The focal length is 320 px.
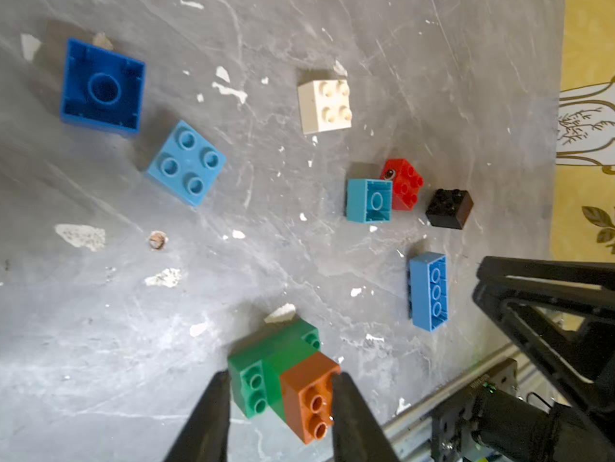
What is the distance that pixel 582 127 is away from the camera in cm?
59.3

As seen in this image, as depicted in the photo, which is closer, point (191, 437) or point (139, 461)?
point (191, 437)

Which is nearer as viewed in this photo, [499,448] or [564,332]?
[564,332]

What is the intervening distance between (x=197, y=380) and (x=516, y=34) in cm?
53.1

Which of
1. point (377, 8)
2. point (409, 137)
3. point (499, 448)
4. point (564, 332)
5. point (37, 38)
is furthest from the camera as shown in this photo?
point (499, 448)

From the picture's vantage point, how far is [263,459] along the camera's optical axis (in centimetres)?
24.1

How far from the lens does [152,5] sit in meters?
0.159

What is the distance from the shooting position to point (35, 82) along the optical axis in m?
0.132

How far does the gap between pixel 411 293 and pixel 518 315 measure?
0.478ft

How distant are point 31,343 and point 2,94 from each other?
10.7cm

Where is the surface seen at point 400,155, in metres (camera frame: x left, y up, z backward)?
(-0.085, 0.067, -0.306)

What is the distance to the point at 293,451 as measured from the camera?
258mm

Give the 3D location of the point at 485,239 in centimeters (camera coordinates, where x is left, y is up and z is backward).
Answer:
(-22.1, -0.8, -43.1)

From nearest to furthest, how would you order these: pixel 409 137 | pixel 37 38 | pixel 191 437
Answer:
pixel 191 437 → pixel 37 38 → pixel 409 137

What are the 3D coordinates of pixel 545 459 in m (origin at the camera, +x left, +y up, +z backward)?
(-0.234, -0.210, -0.361)

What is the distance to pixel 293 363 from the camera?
0.202 m

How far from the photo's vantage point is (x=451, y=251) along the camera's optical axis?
380 millimetres

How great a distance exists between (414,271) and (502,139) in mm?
240

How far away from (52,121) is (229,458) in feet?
0.716

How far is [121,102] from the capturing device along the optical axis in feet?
0.457

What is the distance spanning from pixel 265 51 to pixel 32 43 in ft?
0.415

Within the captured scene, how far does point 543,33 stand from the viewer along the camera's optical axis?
0.492 meters

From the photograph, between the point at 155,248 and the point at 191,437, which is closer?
the point at 191,437
